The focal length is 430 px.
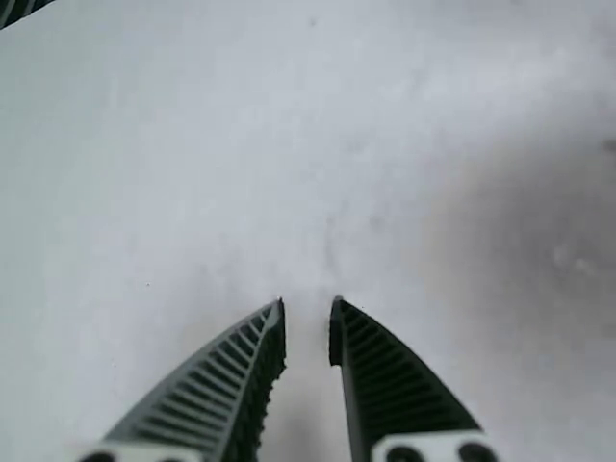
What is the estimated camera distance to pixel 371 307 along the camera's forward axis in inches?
6.31

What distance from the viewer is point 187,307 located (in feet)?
0.648

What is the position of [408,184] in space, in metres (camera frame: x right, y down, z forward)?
(0.040, -0.019, 0.172)

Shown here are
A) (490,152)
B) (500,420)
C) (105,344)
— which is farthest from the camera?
(105,344)

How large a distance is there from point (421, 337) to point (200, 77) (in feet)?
0.651

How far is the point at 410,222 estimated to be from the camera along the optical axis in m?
0.166

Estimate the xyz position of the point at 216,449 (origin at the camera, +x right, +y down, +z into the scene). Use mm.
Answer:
(-16, 38, 77)

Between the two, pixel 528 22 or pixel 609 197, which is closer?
pixel 609 197

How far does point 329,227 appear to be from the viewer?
18.1 cm

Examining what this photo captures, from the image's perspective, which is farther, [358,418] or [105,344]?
[105,344]

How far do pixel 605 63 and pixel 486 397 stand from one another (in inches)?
4.93

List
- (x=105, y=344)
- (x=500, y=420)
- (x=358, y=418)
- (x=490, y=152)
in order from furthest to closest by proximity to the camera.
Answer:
1. (x=105, y=344)
2. (x=490, y=152)
3. (x=500, y=420)
4. (x=358, y=418)

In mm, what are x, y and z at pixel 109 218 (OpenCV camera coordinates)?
(-112, -8, 246)

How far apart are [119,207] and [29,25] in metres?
0.301

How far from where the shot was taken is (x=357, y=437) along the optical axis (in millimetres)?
88

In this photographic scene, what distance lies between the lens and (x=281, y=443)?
0.156 m

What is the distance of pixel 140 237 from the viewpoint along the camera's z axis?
0.751 feet

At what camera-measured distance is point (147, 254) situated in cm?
22.2

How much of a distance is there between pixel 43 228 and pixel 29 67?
0.194m

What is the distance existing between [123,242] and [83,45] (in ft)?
0.676

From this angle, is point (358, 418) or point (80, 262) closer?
point (358, 418)

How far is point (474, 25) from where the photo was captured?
0.614ft

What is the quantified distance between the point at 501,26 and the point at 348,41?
0.231 ft
